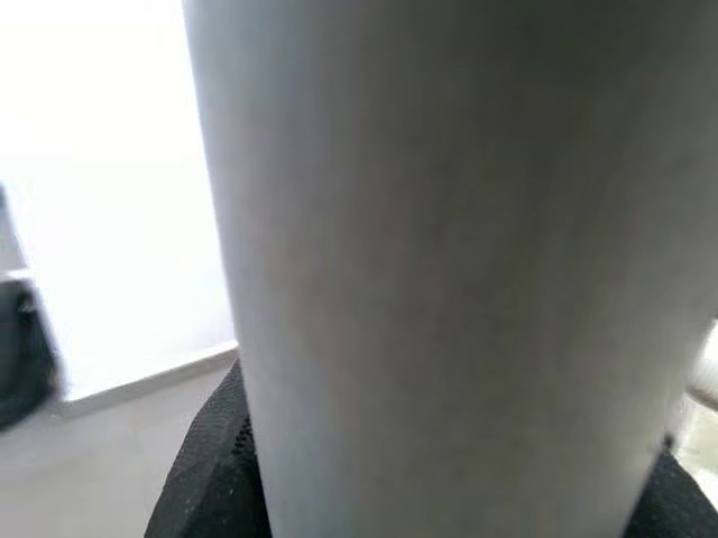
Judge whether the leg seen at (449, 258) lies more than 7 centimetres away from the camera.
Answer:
Nope.
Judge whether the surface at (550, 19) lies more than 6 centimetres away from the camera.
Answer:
Nope.
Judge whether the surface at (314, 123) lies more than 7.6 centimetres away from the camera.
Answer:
Nope.
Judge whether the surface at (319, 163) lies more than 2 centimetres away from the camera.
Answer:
Yep.
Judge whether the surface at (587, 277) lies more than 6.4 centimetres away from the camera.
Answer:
Nope.
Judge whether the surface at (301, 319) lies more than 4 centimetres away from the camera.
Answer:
Yep.
